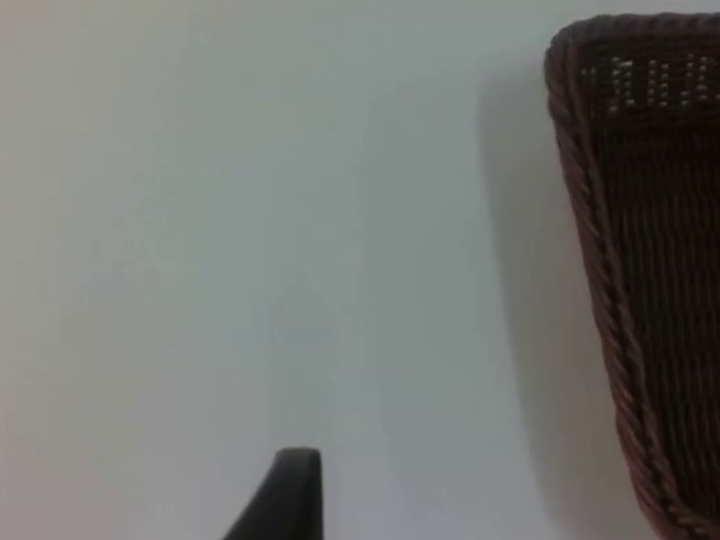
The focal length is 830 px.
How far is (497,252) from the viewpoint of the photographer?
0.459 metres

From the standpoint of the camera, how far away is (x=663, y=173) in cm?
47.7

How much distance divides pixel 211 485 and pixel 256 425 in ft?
0.114

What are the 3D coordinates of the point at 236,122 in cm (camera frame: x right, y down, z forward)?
(-7.4, -8.9, 49.8)

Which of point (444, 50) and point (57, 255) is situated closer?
point (57, 255)

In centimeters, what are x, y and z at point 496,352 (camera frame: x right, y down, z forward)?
(7.0, 4.2, 42.7)

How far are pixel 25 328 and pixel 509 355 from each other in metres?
0.247

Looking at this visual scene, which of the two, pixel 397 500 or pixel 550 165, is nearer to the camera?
pixel 397 500

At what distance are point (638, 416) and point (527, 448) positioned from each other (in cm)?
6.5

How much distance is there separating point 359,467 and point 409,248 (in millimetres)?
127

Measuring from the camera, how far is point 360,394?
16.22 inches

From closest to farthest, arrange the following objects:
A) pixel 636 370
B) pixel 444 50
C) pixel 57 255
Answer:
pixel 636 370 < pixel 57 255 < pixel 444 50

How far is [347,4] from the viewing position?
1.822 feet

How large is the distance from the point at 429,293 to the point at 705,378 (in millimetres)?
141

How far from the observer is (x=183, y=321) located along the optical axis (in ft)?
1.403

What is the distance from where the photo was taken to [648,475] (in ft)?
1.123

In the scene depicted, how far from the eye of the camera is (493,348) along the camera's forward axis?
42.8 cm

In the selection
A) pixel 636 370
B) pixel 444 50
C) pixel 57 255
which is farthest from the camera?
pixel 444 50

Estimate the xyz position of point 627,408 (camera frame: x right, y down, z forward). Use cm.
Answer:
(11.4, 5.9, 35.7)

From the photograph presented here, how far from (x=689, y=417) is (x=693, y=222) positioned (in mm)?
115

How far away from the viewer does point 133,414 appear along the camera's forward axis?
40.1 centimetres

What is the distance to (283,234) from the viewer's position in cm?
45.8

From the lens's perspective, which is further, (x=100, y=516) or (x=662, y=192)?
(x=662, y=192)
